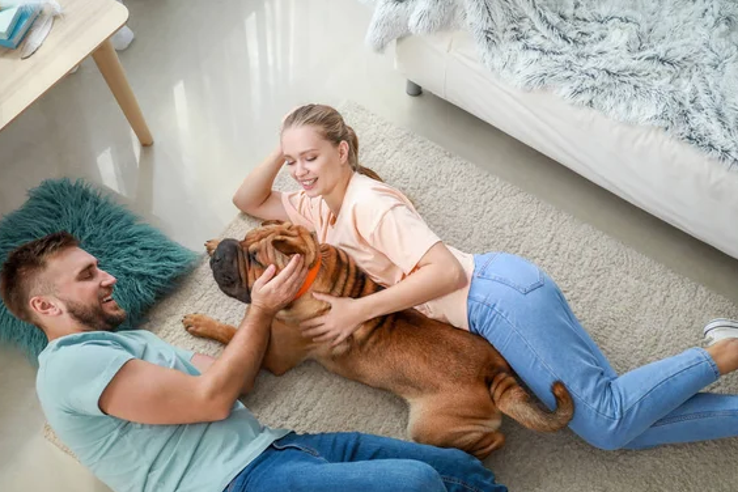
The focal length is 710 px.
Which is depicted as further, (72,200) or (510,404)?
(72,200)

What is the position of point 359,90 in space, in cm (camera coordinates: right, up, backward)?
(-4, 61, -279)

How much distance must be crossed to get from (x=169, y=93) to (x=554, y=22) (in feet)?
4.85

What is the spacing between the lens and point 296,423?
81.2 inches

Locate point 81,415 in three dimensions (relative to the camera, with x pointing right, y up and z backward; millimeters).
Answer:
(-656, -387, -1630)

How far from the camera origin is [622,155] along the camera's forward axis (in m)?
2.20

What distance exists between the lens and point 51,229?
2.30 metres

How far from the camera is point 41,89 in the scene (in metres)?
2.05

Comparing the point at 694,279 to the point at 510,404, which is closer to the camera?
the point at 510,404

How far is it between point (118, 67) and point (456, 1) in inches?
44.3

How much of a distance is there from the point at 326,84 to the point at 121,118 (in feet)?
2.61

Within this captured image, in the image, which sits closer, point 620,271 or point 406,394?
point 406,394

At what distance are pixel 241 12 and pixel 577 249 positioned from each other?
68.2 inches

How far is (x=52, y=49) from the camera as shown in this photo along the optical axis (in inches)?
83.7

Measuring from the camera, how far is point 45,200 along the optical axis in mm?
2359

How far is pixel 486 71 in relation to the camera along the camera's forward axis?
2.32 meters

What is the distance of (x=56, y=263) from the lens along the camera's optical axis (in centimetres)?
176

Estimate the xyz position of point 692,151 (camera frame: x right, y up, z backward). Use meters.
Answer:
(0.95, 0.28, -2.07)

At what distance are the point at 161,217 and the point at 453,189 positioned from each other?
1022 mm

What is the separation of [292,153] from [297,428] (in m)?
0.79

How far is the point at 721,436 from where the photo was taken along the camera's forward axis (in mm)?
1874
